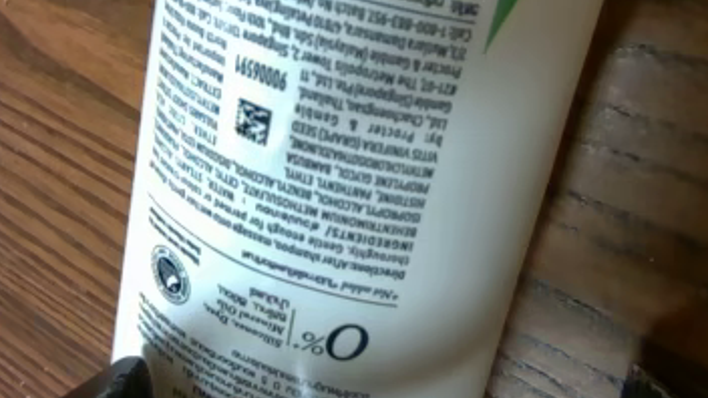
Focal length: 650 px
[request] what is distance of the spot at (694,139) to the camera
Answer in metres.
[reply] The camera is 0.088 metres from the spot at (694,139).
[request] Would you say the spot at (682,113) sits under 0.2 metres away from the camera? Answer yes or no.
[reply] yes
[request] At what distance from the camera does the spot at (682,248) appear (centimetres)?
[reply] About 9.2 centimetres from the camera.
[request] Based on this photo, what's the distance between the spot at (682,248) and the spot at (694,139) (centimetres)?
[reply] That's roughly 1.6 centimetres.
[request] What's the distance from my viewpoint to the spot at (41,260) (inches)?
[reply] Depth: 6.1 inches.
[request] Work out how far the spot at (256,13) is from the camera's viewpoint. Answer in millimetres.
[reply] About 65 millimetres.
